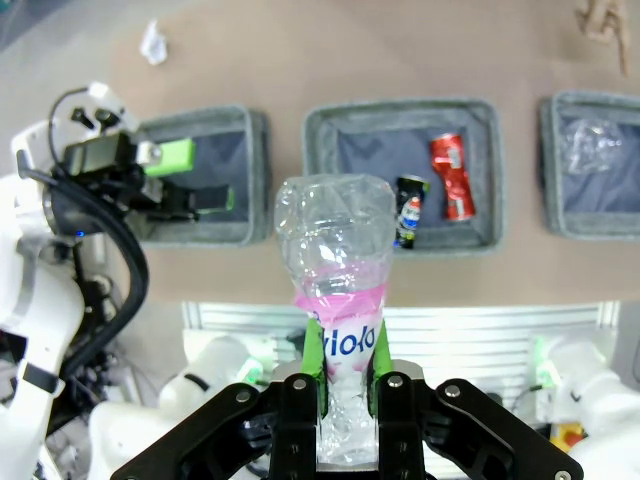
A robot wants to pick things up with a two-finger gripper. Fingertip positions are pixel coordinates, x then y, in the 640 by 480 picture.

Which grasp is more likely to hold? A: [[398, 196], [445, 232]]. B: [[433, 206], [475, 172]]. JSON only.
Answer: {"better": "B", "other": "misses"}

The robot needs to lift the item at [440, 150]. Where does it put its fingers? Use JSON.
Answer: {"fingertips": [[433, 181], [471, 173]]}

